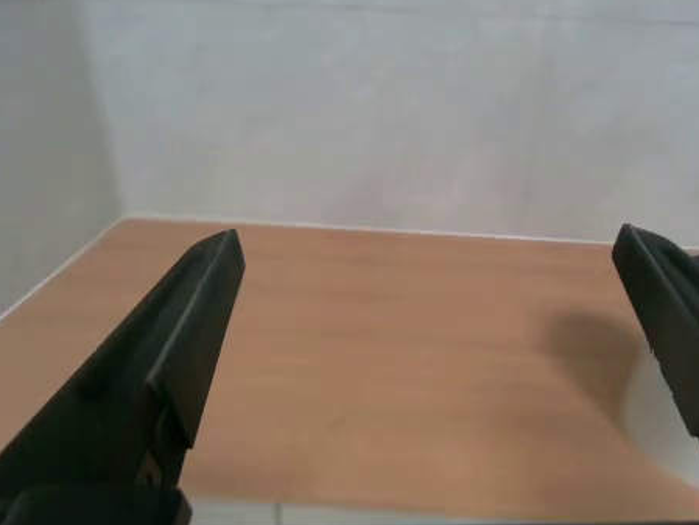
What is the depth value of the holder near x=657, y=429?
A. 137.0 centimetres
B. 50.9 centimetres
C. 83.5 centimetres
B

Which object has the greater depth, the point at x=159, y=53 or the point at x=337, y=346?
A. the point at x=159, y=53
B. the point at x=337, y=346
A

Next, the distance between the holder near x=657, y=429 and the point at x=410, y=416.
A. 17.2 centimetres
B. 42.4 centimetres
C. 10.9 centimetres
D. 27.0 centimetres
D

